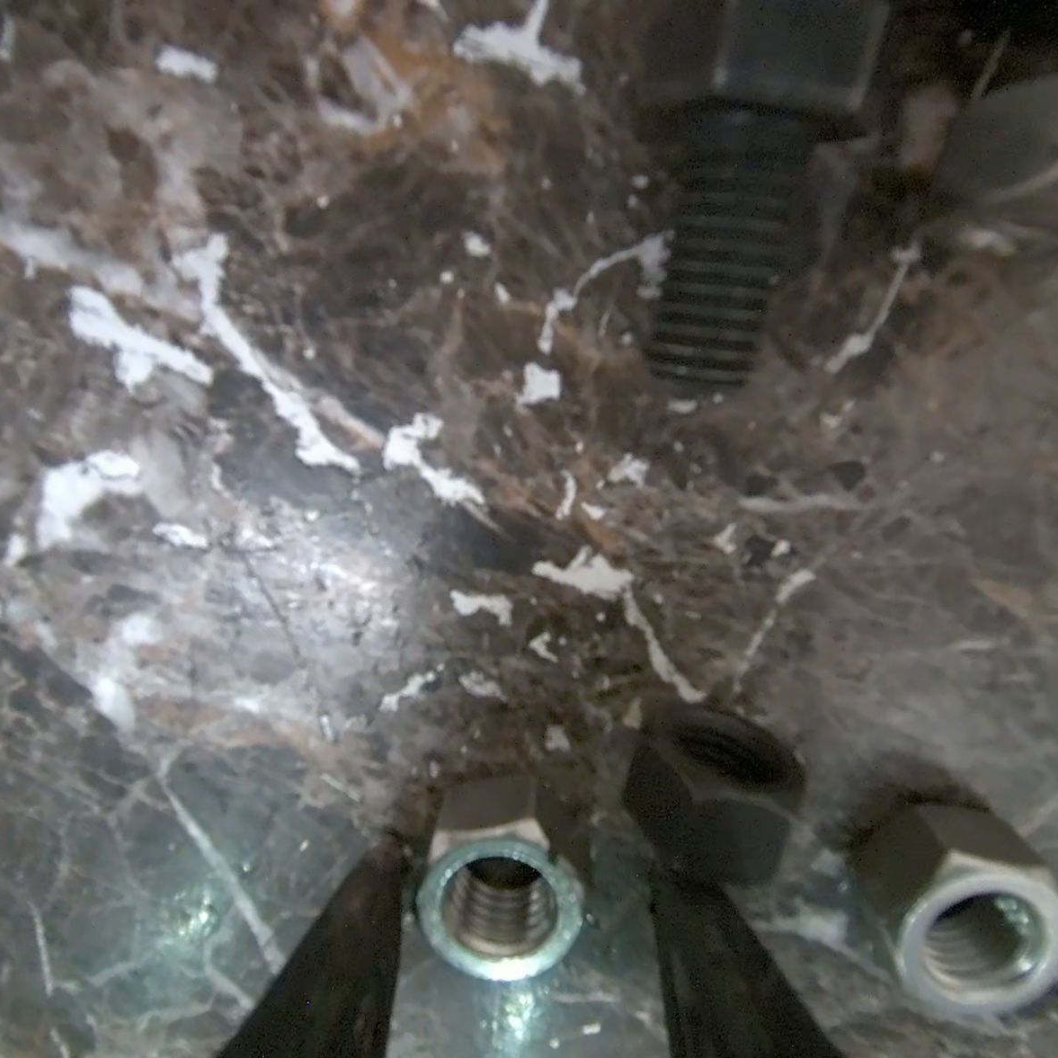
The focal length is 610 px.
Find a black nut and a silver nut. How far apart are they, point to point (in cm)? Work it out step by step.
Black nut: at (712, 780), depth ≈ 7.5 cm
Silver nut: at (957, 889), depth ≈ 8.1 cm
Offset across the image ≈ 3.8 cm
Depth offset = 8.1 − 7.5 = 0.6 cm
Total distance = √(offset across the image² + depth offset²) = √(3.8² + 0.6²) = 3.8 cm
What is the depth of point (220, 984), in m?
0.107
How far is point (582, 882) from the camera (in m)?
0.089
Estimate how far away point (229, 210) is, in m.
0.077
